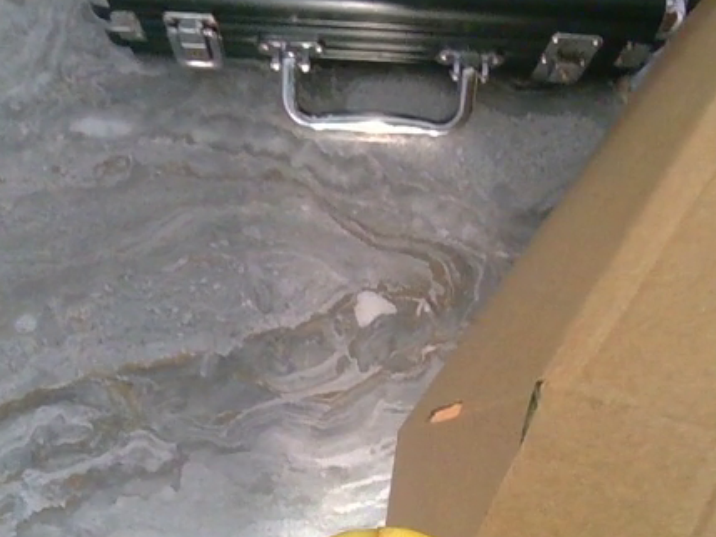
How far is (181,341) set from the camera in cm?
33.8

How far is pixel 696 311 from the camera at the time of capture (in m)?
0.104

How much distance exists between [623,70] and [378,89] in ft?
0.447

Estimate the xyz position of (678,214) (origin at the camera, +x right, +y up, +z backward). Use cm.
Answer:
(5.4, 0.9, -11.0)

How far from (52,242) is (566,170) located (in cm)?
28.3

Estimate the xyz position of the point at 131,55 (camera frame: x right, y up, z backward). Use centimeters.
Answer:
(-12.8, 12.0, -38.0)

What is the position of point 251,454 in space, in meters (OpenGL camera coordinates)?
(-0.054, -0.094, -0.325)

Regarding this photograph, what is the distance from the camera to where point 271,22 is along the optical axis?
336 millimetres

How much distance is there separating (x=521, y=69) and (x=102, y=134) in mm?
233

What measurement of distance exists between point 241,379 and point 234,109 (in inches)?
5.95

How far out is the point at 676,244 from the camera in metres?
0.109

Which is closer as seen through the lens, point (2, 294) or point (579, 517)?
point (579, 517)

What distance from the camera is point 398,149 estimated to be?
0.372 meters

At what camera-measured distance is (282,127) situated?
372mm

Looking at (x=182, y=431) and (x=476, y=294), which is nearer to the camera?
(x=182, y=431)

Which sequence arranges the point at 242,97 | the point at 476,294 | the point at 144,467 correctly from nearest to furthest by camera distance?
the point at 144,467, the point at 476,294, the point at 242,97

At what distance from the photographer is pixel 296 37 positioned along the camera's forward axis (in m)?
0.346

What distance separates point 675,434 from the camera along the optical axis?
98 millimetres

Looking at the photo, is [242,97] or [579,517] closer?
[579,517]

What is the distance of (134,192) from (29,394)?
0.388 ft

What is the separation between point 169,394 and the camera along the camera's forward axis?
331mm

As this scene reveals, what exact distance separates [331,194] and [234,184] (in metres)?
0.053

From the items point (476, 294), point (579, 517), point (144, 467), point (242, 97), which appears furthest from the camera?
point (242, 97)
